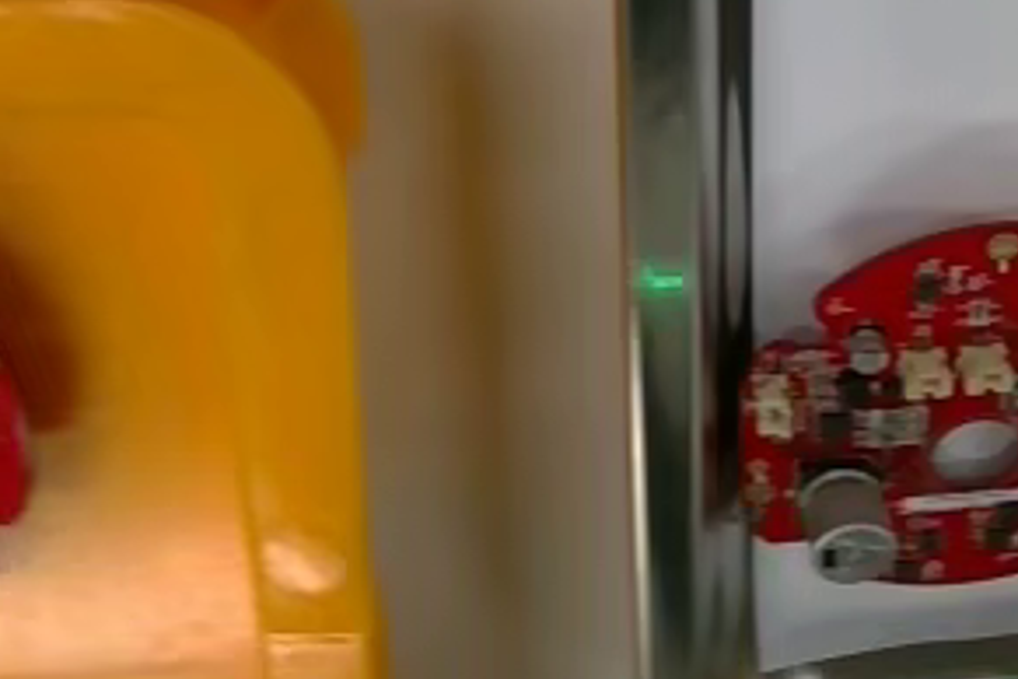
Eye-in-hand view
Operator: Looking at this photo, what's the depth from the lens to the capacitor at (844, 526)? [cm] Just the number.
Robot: 25
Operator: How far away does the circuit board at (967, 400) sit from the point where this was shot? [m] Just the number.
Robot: 0.25
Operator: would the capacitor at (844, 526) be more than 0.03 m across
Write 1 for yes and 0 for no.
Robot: 0
